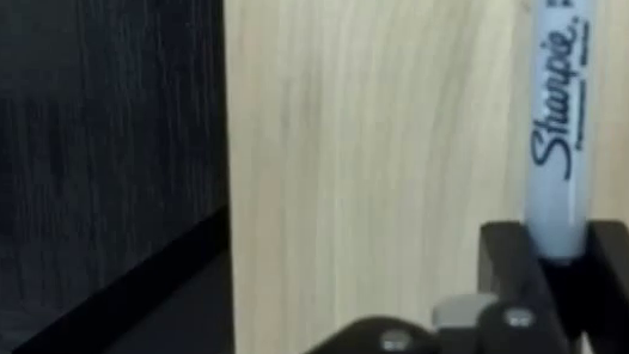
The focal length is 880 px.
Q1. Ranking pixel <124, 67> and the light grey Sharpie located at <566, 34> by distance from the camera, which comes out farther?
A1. Pixel <124, 67>

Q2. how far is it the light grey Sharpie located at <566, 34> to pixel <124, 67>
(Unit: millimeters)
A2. Around 1047 mm

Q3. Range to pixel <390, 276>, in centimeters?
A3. Around 20.0 cm

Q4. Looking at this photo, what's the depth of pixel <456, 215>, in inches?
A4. Around 7.6 in

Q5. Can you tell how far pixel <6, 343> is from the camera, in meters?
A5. Around 1.294 m

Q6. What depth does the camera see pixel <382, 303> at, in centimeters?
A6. Around 20.2 cm

